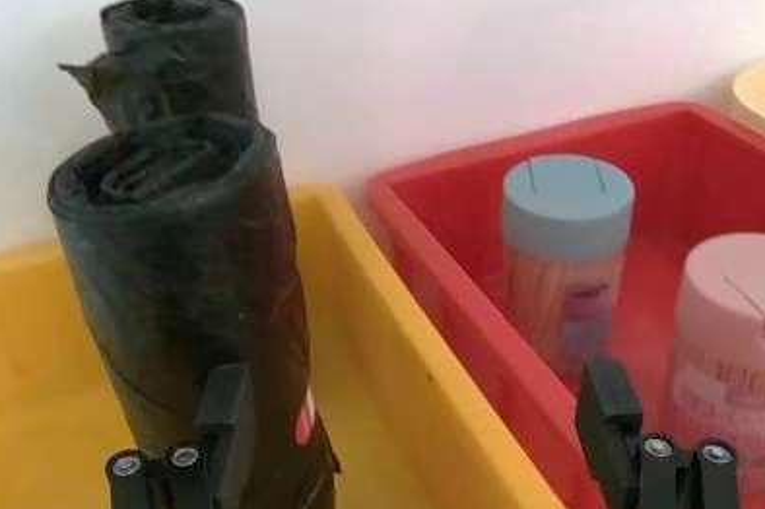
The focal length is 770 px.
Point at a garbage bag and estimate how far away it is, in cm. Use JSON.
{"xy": [171, 208], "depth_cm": 13.9}
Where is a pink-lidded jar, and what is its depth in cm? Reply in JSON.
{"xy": [764, 298], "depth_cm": 24.0}
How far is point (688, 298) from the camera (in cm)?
25.4
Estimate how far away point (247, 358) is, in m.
0.164
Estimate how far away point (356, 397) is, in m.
0.331
